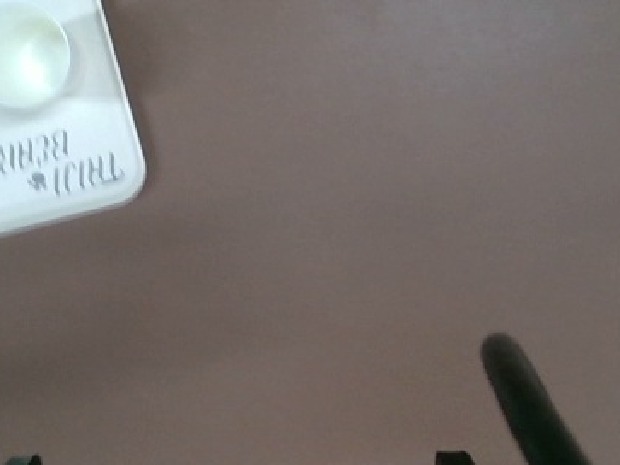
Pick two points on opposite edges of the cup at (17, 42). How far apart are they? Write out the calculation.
Physical span ≈ 8.6 cm
Edges: (17, 4), (17, 108)
Span in pixels = 108 - 4 = 104 px
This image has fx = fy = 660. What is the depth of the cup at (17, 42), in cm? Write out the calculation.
Distance = focal length * physical span / span in pixels = 660 * 8.6 / 104 = 54.6 cm
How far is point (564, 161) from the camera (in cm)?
58.3
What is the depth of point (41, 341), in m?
0.601
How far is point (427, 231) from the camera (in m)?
0.591
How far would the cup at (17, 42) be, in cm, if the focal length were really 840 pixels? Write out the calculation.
Distance = focal length * physical span / span in pixels = 840 * 8.6 / 104 = 69.5 cm
